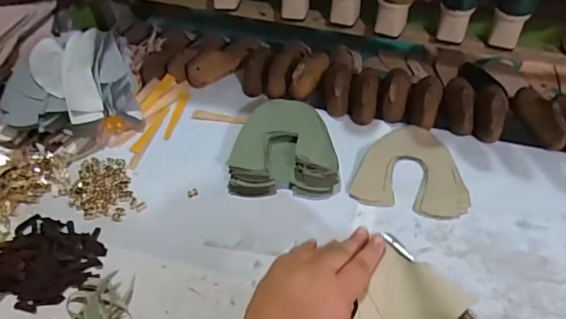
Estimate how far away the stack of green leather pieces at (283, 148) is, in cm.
76.4
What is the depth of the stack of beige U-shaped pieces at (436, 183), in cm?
74.2
